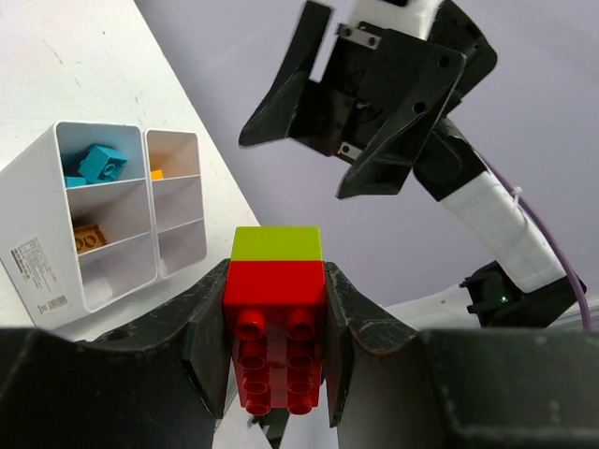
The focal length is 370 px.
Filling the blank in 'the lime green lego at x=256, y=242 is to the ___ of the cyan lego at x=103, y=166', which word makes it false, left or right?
left
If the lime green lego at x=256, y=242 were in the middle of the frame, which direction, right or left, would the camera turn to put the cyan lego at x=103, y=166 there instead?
left
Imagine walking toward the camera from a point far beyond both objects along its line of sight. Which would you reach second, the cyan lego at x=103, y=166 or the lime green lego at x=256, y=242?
the lime green lego
